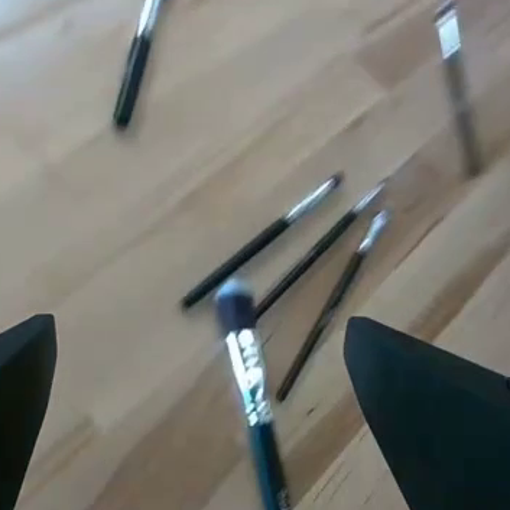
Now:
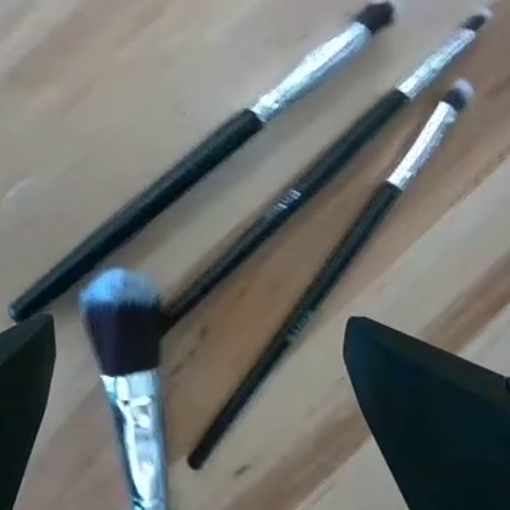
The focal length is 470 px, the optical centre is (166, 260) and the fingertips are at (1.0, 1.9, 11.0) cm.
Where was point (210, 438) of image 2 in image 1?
[287, 384]
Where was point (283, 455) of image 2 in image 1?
[335, 404]
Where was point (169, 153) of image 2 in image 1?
[248, 236]
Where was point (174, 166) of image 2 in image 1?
[252, 240]
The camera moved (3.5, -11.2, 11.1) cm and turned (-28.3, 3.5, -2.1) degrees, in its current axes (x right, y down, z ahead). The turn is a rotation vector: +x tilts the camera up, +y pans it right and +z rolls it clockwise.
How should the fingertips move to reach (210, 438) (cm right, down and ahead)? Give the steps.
Same point in image 1: (287, 384)
Lens distortion: small
Corrected for the turn = (287, 384) rotated by (28.3, -3.5, 2.1) degrees = (255, 151)
Shift in y = 151 - 438 = -287 px
Pixels from centre = 151 - 260 = -109 px
Depth = (focal length × move down - pixels from centre × move ahead) / shift = (470 × (-11.2) - (-109) × 11.1) / (-287) = (-5264 - (-1209.9)) / (-287) = -4054.1 / (-287) = 14.1 cm
Right of the camera = (x - centre x) × depth / focal length = (210 - 166) × 14.1 / 470 = 1.3 cm
Down from the camera = (y - centre y) × depth / focal length = (438 - 260) × 14.1 / 470 = 5.3 cm
From the fingertips = (right, down, depth) - fingertips = (1.3, 5.3, 14.1) - (1.0, 1.9, 11.0) = (0.3, 3.4, 3.1) cm
Would closing now pinch that exact spot? no
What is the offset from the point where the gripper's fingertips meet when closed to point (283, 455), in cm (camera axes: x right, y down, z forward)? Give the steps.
Same point in image 1: (335, 404)
Lens distortion: small
Corrected for the turn = (335, 404) rotated by (28.3, -3.5, 2.1) degrees = (298, 171)
Shift in y = 171 - 455 = -284 px
Pixels from centre = 171 - 260 = -89 px
Depth = (focal length × move down - pixels from centre × move ahead) / shift = (470 × (-11.2) - (-89) × 11.1) / (-284) = (-5264 - (-987.9)) / (-284) = -4276.1 / (-284) = 15.1 cm
Right of the camera = (x - centre x) × depth / focal length = (283 - 166) × 15.1 / 470 = 3.8 cm
Down from the camera = (y - centre y) × depth / focal length = (455 - 260) × 15.1 / 470 = 6.3 cm
From the fingertips = (right, down, depth) - fingertips = (3.8, 6.3, 15.1) - (1.0, 1.9, 11.0) = (2.8, 4.4, 4.1) cm
Would closing now pinch that exact spot? no
